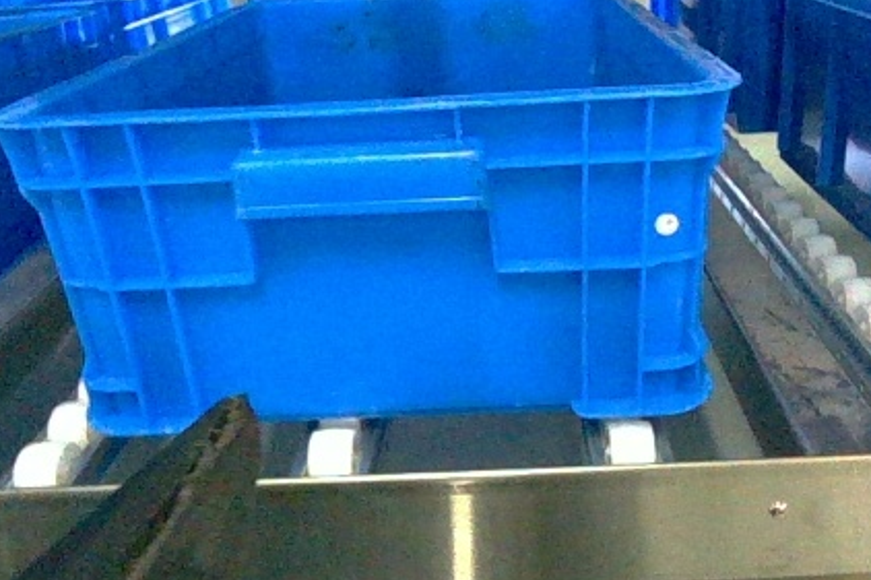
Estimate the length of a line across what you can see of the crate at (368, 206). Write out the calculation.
Actual size ≈ 29.3 cm
Opposite edges: (43, 219), (706, 194)
Apparent size = √((706 − 43)² + (219 − 194)²) = 663 px
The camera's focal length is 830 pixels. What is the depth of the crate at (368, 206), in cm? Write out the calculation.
Distance = focal length × actual size ÷ apparent size = 830 × 29.3 ÷ 663 = 36.7 cm
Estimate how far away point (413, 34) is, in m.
0.746
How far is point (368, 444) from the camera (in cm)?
41.7
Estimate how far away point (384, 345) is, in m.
0.392
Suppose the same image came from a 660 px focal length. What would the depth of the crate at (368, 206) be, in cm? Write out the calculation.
Distance = focal length × actual size ÷ apparent size = 660 × 29.3 ÷ 663 = 29.2 cm
